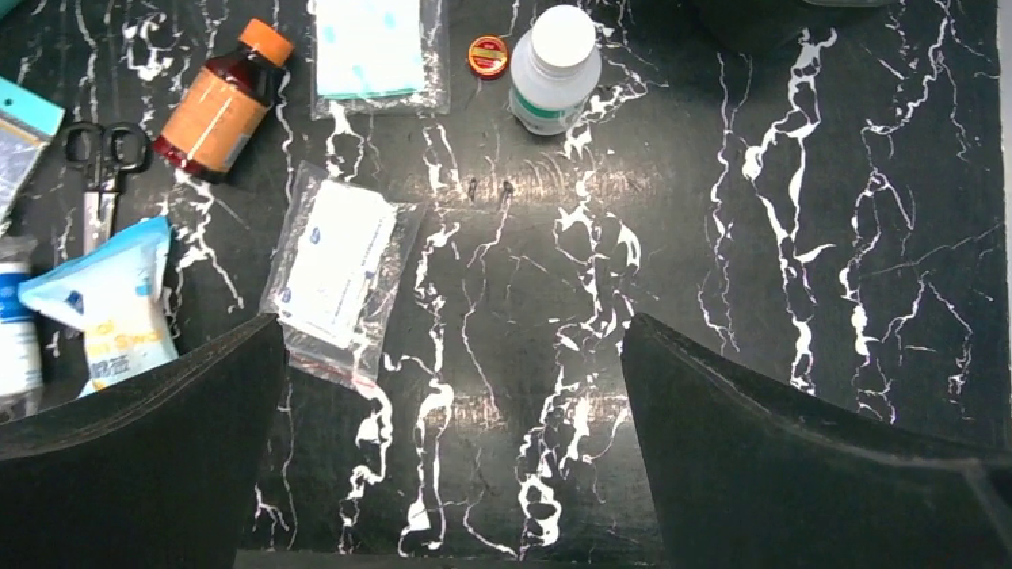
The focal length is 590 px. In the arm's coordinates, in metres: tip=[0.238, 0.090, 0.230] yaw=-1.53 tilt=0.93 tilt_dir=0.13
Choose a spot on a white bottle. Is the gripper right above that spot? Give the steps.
White bottle: at (556, 64)
Spot straight below the gripper: (494, 297)
Offset right in the picture ~ 0.034 m
Offset up in the picture ~ 0.109 m
Picture right, in the arm's axes = (cos(yaw), sin(yaw)) = (cos(-1.53), sin(-1.53)) = (0.041, -0.999)
Picture up, in the arm's axes = (-sin(yaw), cos(yaw)) = (0.999, 0.041)
Move = offset right * picture right + offset up * picture up = 0.034 * (0.041, -0.999) + 0.109 * (0.999, 0.041) = (0.110, -0.029) m
Goal = tip + move = (0.238, 0.090) + (0.110, -0.029) = (0.348, 0.061) m
Distance to move = sqrt(0.110**2 + (-0.029)**2) = 0.114 m
Lined up (within 0.02 m)? 0.114 >= 0.02, so no
